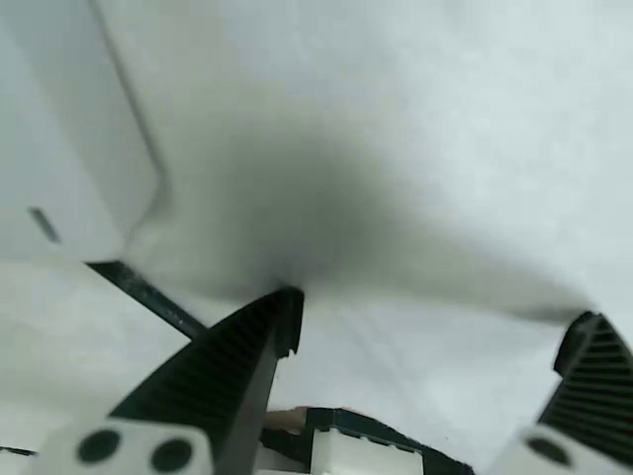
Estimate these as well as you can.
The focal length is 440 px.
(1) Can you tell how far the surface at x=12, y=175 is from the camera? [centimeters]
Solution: 8.1
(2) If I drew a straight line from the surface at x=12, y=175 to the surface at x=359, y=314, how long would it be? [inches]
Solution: 3.7
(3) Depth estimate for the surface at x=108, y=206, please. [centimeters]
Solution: 8.7
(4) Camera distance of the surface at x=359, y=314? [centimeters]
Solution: 13.6
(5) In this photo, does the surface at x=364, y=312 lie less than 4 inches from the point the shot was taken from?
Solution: no
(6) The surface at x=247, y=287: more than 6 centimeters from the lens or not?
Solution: yes
